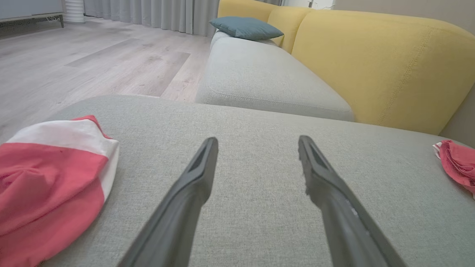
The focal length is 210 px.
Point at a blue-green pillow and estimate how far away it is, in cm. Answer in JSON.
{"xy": [248, 28], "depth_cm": 161.2}
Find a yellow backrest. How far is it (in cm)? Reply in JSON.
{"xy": [397, 62], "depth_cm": 64.2}
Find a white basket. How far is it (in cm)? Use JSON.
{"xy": [73, 16], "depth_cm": 240.6}
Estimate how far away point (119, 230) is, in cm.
18.7
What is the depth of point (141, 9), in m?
3.150
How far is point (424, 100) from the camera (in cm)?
65.1
